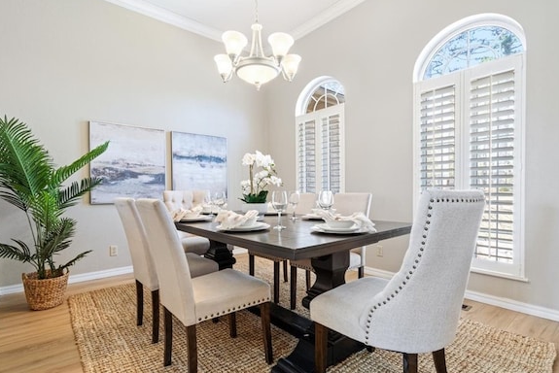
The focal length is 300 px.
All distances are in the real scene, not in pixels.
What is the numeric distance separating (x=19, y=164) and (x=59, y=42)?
1.61m

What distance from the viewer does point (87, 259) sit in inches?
131

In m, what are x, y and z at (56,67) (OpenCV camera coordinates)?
(-2.40, -1.28, 3.14)

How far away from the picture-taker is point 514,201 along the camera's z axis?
2468mm

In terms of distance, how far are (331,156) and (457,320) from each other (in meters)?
2.93

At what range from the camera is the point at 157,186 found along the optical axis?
3798mm

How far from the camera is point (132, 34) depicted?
364cm

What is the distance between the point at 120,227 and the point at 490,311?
3.85 m

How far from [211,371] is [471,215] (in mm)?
1526

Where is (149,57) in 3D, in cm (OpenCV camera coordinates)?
(-167, -166, 377)

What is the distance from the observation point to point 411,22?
3.14 meters

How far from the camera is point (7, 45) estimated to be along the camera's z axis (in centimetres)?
286

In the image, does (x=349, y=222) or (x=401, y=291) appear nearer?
(x=401, y=291)

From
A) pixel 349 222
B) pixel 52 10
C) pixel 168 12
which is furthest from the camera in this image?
pixel 168 12

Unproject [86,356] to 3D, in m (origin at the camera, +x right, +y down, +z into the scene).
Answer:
(-1.18, 1.04, 1.80)

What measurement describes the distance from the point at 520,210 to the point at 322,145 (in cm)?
232

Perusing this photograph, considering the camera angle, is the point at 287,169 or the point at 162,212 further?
the point at 287,169

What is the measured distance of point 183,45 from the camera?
408 centimetres

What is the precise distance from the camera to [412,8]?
3.12 meters

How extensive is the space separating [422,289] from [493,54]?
102 inches

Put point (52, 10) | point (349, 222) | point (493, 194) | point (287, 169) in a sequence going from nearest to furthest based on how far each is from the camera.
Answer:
point (349, 222) → point (493, 194) → point (52, 10) → point (287, 169)

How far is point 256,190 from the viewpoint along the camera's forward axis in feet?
8.37

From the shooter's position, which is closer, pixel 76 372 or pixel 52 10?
pixel 76 372
